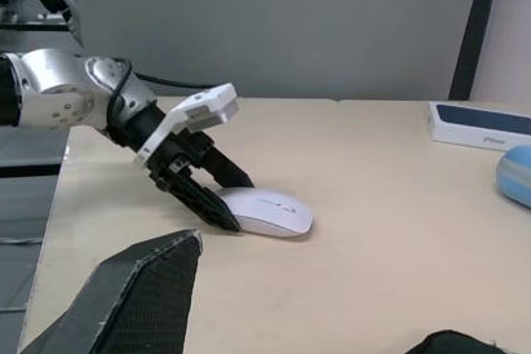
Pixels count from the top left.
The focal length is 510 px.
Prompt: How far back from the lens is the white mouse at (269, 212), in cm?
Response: 48 cm.

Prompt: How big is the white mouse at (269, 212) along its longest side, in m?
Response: 0.08 m.

